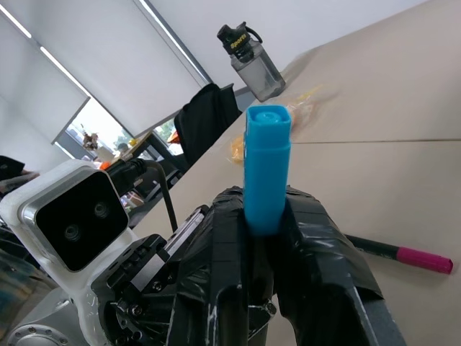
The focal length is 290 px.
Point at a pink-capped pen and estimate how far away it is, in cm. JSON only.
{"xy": [400, 254], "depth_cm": 20.9}
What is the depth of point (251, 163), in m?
0.068
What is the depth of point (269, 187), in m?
0.069
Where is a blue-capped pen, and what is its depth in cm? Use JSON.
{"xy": [266, 166], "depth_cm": 6.7}
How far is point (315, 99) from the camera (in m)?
0.523
